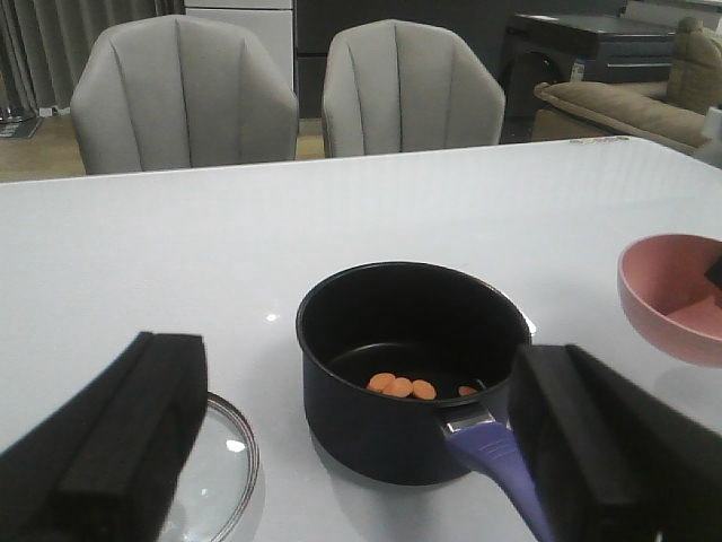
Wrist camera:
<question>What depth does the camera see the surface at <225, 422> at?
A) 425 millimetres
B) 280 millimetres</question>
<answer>A</answer>
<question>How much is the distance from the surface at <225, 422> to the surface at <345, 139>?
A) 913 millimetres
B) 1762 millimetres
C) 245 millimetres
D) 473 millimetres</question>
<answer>A</answer>
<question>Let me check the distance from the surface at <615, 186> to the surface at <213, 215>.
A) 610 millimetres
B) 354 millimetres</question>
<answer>A</answer>
